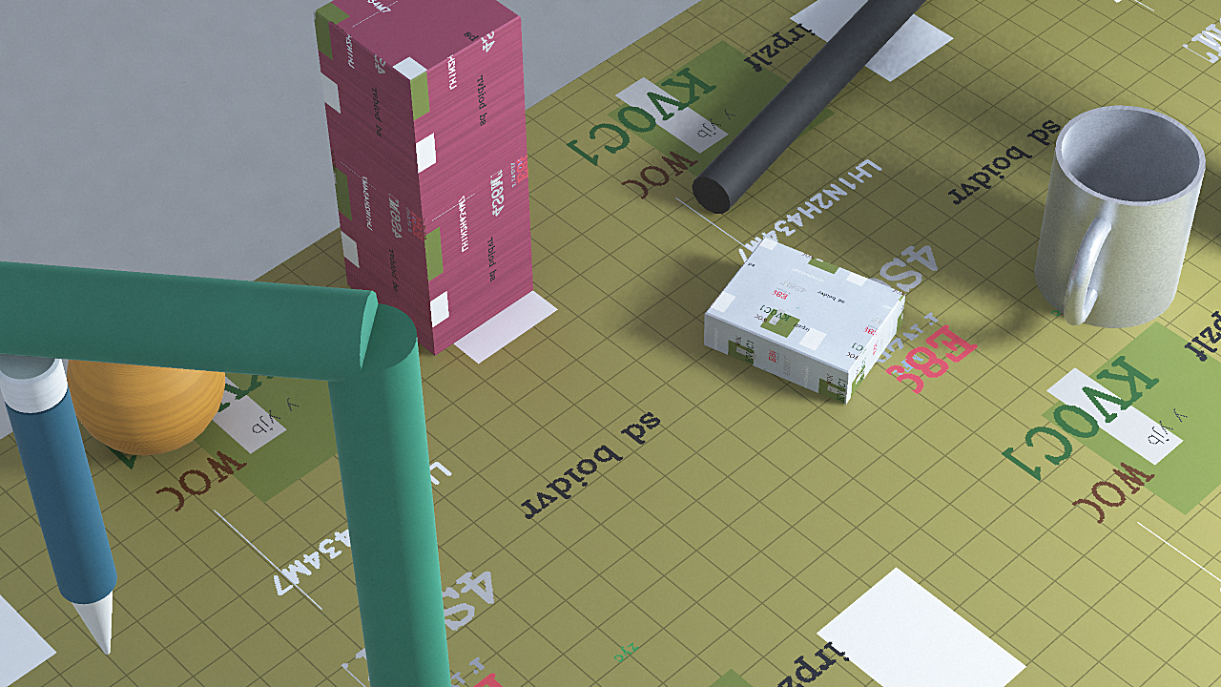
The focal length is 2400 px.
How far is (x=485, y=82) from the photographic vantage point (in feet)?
3.78

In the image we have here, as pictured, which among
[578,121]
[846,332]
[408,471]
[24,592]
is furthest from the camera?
[578,121]

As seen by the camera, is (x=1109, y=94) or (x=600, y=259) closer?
(x=600, y=259)

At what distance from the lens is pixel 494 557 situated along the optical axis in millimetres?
1159

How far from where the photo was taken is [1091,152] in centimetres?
126.4

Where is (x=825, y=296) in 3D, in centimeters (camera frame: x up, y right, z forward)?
(2.4, 11.1, 124.3)

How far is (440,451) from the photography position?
1206mm

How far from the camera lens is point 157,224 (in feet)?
7.56

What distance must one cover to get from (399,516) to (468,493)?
52.3cm

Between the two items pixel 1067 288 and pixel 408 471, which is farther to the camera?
pixel 1067 288

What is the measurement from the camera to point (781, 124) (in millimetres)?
1336

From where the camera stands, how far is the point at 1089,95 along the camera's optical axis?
4.546 feet

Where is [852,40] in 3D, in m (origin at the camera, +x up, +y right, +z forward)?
(0.174, 0.139, 1.382)

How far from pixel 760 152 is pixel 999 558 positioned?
0.29 meters

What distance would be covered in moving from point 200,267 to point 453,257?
1095mm

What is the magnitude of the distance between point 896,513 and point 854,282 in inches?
5.39

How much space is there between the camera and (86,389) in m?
1.16

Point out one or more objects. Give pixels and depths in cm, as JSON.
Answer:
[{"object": "mug", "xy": [1114, 239], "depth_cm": 121.4}]
